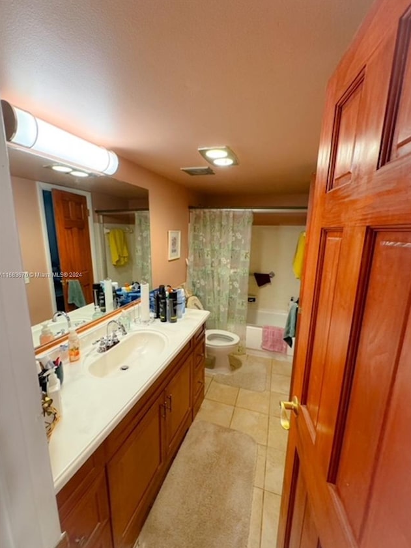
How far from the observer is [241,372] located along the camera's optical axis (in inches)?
104

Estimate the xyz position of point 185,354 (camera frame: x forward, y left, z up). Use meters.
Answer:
(1.63, 0.15, -0.59)

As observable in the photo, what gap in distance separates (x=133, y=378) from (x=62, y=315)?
1.98 feet

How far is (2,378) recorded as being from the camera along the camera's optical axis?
33 cm

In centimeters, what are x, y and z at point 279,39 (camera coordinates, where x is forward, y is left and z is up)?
(66, -22, 69)

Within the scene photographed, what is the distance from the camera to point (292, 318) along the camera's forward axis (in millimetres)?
2331

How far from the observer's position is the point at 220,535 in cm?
121

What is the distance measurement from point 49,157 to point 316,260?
1402 millimetres

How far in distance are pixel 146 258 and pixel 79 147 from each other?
3.28 ft

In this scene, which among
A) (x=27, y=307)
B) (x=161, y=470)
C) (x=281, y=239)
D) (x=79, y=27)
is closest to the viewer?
(x=27, y=307)

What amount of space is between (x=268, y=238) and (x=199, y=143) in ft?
7.66

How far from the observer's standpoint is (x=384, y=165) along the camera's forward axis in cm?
40

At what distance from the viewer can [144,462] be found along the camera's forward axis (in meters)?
1.19

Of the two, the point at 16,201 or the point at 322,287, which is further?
the point at 16,201

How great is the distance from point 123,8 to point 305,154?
4.59 feet

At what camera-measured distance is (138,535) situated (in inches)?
47.2

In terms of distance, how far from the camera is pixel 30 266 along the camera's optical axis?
3.82 ft

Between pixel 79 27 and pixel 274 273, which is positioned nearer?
pixel 79 27

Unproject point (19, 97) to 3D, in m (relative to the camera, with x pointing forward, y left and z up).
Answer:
(0.95, 0.78, 0.74)

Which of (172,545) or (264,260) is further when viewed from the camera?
(264,260)

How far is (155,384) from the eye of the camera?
4.06ft

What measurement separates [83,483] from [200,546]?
87 cm

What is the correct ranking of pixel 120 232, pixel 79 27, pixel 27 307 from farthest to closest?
pixel 120 232 > pixel 79 27 > pixel 27 307
